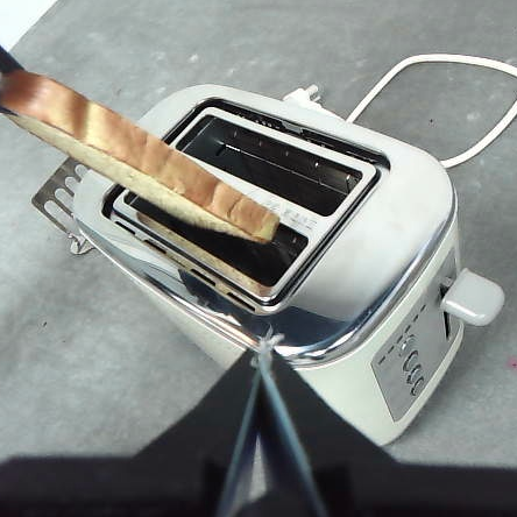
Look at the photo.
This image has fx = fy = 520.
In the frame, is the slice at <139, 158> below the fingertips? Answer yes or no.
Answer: No.
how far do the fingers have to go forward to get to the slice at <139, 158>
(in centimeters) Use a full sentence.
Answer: To be level with the slice at <139, 158>, the gripper must still advance 10.8 cm.
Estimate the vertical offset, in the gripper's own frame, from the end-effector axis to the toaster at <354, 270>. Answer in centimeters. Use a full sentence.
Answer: The TCP, moving up or down in the end effector's frame to center on the toaster at <354, 270>, needs to go 3.1 cm down.
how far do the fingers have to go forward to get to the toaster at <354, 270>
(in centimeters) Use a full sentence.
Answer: To be level with the toaster at <354, 270>, the gripper must still advance 13.2 cm.
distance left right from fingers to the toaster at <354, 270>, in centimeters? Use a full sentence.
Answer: Measured left/right from the fingertips, the toaster at <354, 270> sits 4.4 cm to the right.
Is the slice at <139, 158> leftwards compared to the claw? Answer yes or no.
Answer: yes
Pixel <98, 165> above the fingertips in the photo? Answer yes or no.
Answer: Yes.
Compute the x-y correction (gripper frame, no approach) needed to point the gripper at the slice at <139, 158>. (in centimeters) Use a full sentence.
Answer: Aligning the claw with the slice at <139, 158> in the gripper's frame takes 5.5 cm to the left and 3.1 cm up.
